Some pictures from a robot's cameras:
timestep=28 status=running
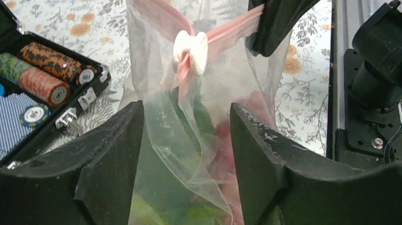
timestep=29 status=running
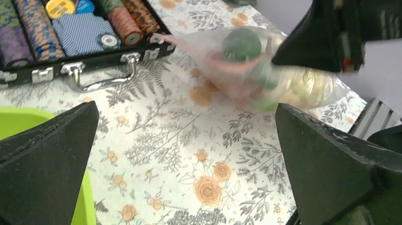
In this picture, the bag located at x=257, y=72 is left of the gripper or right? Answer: Right
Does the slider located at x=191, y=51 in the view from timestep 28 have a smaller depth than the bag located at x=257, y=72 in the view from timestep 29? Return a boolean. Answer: True
